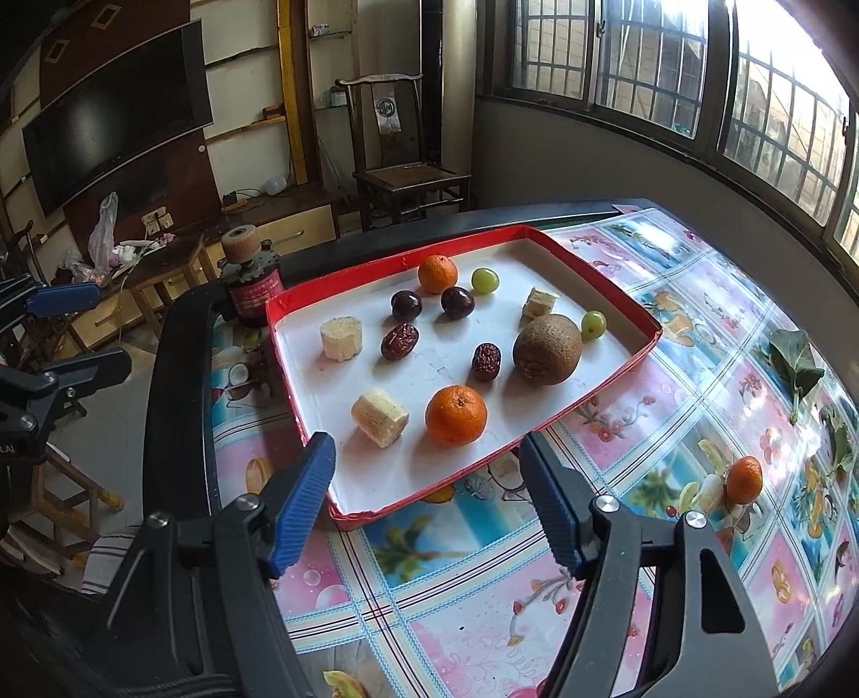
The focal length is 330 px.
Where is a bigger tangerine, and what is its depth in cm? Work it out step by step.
Location: (457, 413)
Edge pixels: (425, 415), (487, 415)
Span in the image = 487 − 425 = 62 px
Actual span ≈ 3.6 cm
Depth = focal length × actual span / span in the image = 330 × 3.6 / 62 = 19.2 cm
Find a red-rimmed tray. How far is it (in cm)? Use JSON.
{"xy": [374, 481], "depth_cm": 18.4}
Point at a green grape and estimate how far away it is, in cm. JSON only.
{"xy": [484, 280], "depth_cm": 29.2}
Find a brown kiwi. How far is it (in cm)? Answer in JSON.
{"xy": [547, 350], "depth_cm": 20.8}
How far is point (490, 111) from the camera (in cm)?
152.6
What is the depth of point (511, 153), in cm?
155.6
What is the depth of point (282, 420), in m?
0.212
